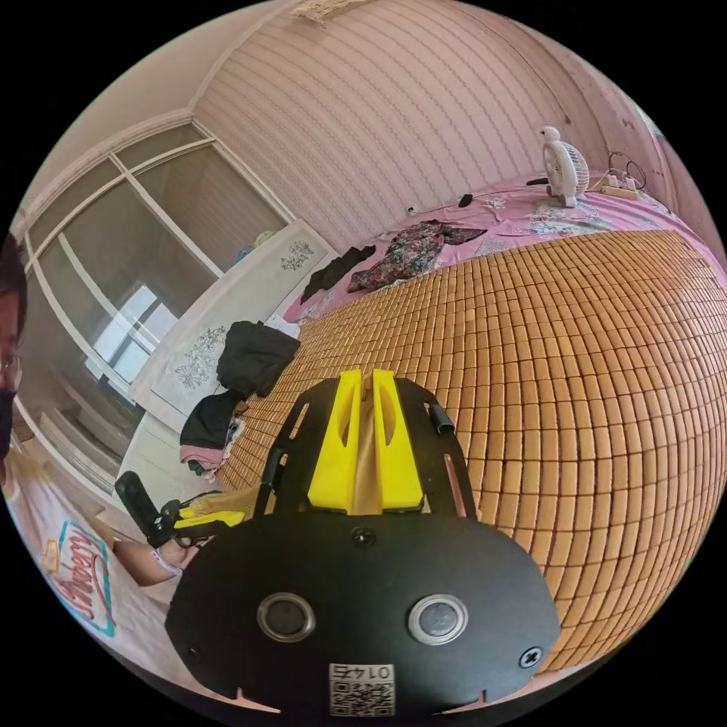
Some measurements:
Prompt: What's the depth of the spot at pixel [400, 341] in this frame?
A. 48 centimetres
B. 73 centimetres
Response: A.

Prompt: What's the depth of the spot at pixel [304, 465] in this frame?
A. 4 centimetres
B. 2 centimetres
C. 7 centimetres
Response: C.

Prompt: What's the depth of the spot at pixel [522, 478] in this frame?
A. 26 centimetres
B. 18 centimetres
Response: B.

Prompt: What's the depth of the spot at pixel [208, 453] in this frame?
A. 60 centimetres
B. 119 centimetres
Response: A.

